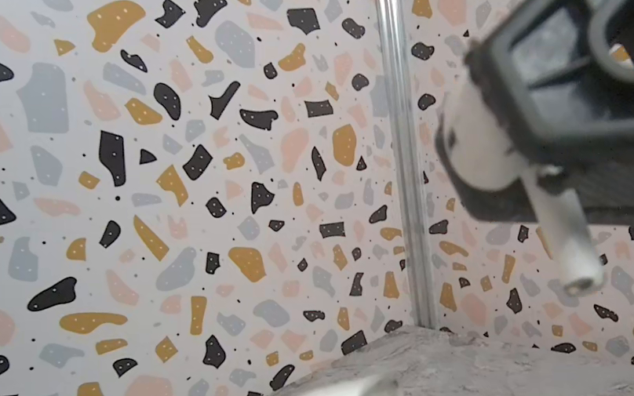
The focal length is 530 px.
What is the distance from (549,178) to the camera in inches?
2.36

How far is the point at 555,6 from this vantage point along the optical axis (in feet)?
0.207

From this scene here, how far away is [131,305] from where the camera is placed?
733mm

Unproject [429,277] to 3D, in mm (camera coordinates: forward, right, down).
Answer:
(1013, 221, 147)

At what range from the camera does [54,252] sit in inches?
27.05

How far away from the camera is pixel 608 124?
0.187 ft

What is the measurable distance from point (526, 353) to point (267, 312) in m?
0.405

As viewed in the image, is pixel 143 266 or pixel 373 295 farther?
pixel 373 295

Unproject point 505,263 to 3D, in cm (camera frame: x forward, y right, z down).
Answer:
(88.3, 33.1, 10.7)

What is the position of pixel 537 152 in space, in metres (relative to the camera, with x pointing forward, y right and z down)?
(0.058, 0.025, -0.005)

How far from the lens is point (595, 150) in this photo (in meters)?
0.057

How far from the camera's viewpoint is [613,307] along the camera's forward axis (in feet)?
2.408

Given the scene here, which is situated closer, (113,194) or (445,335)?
(113,194)

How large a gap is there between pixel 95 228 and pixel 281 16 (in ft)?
1.247

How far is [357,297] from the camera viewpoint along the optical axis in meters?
0.949

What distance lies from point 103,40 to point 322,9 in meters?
0.329

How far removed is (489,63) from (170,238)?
73.2 centimetres

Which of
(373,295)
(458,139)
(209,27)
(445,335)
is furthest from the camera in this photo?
(373,295)

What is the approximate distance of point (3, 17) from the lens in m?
0.668

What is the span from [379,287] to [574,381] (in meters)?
0.420

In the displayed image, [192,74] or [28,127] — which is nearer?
[28,127]

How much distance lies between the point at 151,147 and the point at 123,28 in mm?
127

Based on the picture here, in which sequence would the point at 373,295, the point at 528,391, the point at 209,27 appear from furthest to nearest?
the point at 373,295, the point at 209,27, the point at 528,391
